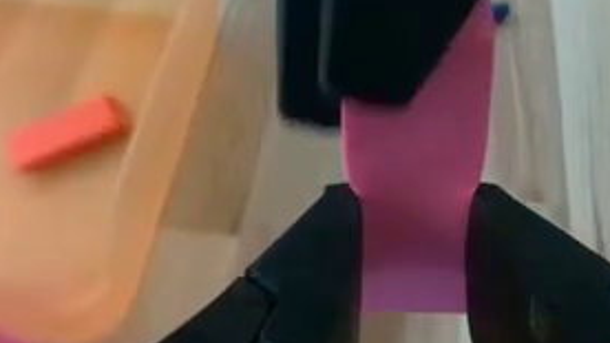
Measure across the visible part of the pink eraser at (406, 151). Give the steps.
Physical span ≈ 2.0 cm
Edges: (343, 147), (484, 157)
Span in the image = √((484 - 343)² + (157 - 147)²) = 141 px
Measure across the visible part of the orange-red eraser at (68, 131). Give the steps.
Physical span ≈ 5.0 cm
Edges: (10, 154), (125, 110)
Span in the image = √((125 - 10)² + (154 - 110)²) = 123 px
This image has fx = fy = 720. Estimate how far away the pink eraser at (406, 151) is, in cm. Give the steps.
Distance from the camera = focal length × physical span / span in the image = 720 × 2.0 / 141 = 10.2 cm
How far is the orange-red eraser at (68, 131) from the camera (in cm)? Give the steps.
Distance from the camera = focal length × physical span / span in the image = 720 × 5.0 / 123 = 29.3 cm
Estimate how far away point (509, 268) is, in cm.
8.3
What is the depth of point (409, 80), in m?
0.09
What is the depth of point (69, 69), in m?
0.33
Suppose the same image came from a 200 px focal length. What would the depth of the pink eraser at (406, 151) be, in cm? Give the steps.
Distance from the camera = focal length × physical span / span in the image = 200 × 2.0 / 141 = 2.8 cm
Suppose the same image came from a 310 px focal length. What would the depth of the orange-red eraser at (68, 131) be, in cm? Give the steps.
Distance from the camera = focal length × physical span / span in the image = 310 × 5.0 / 123 = 12.6 cm
